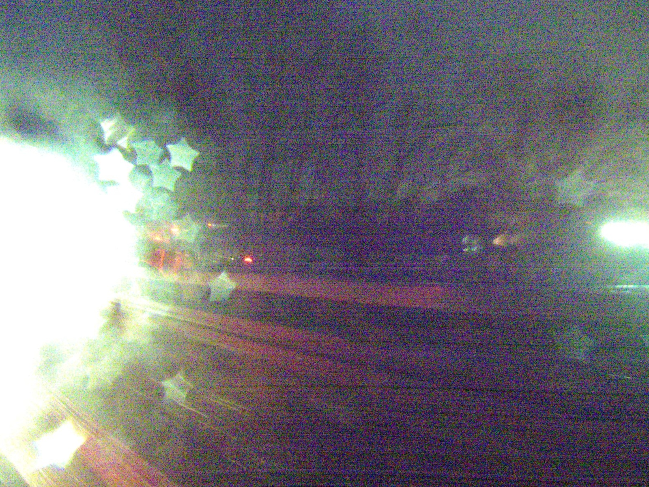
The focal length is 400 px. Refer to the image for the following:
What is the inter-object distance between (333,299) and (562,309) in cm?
1563

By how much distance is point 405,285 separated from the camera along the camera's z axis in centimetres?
4444

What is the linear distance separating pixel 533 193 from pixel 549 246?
1.95 meters

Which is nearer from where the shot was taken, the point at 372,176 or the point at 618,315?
the point at 372,176

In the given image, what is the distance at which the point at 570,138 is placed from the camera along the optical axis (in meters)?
13.7

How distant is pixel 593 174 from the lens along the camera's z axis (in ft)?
44.2

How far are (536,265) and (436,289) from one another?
86.2ft

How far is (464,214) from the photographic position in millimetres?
28231

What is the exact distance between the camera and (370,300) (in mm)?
28619

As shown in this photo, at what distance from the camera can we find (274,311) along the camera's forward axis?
16.0 m

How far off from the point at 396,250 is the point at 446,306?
7.96m

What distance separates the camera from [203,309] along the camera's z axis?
44.1 feet

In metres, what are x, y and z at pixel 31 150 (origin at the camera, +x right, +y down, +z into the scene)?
(-14.82, -4.58, 19.66)

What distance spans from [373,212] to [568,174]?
7690 mm

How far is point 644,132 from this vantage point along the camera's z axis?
14093 millimetres

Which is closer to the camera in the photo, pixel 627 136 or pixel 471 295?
pixel 627 136

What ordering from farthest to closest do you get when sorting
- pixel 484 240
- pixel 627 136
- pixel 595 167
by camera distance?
pixel 484 240 → pixel 627 136 → pixel 595 167

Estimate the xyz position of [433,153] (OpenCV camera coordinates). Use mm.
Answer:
(4023, -3263, 15311)

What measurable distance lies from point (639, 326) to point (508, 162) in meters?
13.5

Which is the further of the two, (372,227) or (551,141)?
(372,227)

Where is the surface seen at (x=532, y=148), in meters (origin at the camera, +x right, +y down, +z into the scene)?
(7.21, -3.21, 14.49)

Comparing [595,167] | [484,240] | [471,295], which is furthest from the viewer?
[471,295]

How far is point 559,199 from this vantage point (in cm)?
1300
